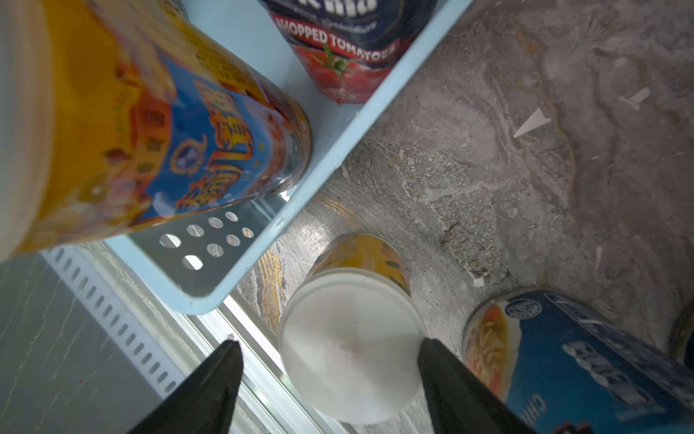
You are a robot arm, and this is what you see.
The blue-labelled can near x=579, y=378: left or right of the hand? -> right
